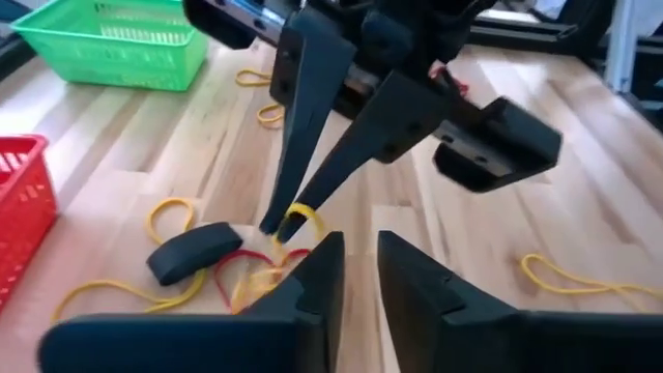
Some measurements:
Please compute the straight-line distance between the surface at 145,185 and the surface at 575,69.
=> roughly 59.0 centimeters
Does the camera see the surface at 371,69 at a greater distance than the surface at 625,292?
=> No.
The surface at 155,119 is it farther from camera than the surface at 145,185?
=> Yes.
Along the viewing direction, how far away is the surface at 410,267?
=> Roughly 7.8 centimeters.
